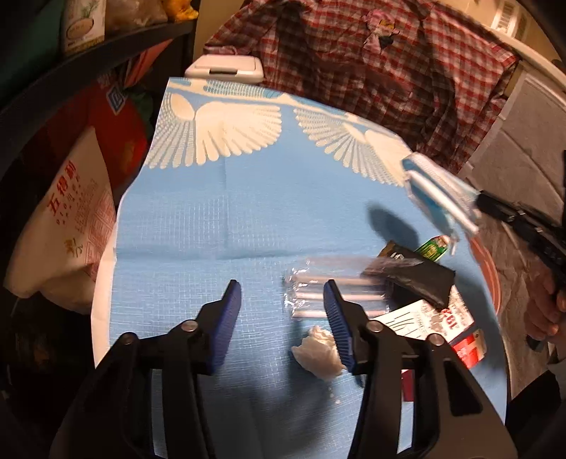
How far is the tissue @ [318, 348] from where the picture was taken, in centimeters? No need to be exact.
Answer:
12 cm
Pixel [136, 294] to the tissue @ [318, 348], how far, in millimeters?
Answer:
132 mm
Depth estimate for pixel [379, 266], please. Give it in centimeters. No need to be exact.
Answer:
19 cm
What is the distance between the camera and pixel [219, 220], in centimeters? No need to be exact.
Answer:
17 cm
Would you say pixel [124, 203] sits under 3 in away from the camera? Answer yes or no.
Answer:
No
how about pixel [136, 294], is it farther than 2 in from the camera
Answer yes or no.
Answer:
Yes
